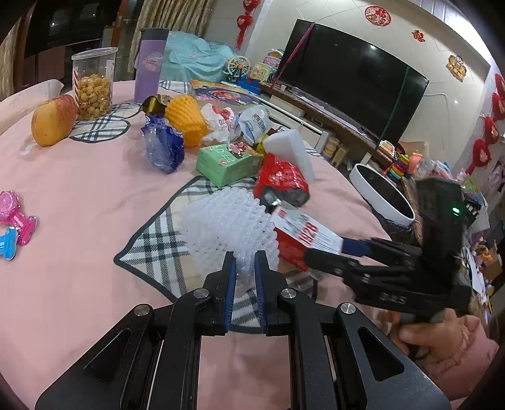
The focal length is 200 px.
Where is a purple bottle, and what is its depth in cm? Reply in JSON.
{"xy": [150, 57], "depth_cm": 29.9}
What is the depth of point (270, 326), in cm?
6.5
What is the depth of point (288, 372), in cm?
11.0
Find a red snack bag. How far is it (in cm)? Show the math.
Position in the image: (281, 178)
Edges: (258, 176), (309, 193)
Span in pixels = √((309 − 258)² + (193 − 176)²) = 54 px
Actual span ≈ 6.3 cm
Depth = focal length × actual span / span in pixels = 200 × 6.3 / 54 = 23.3 cm
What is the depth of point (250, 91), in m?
1.58
